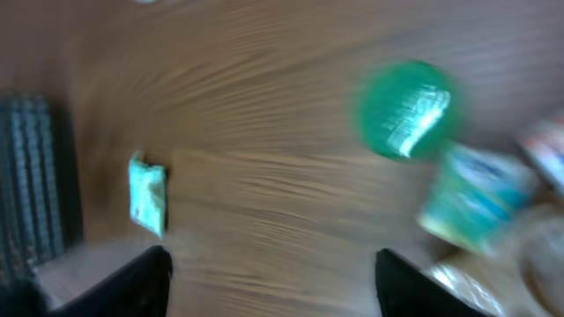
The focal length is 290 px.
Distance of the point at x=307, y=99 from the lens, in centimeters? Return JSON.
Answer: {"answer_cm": 31.0}
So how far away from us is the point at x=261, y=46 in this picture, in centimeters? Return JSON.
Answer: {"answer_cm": 33.4}
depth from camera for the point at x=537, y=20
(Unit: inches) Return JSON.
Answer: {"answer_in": 8.1}
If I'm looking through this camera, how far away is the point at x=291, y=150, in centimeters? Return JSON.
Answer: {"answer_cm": 32.8}
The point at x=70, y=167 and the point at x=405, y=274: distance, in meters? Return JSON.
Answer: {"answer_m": 0.722}
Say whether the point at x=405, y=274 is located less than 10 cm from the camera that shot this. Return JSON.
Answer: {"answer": true}
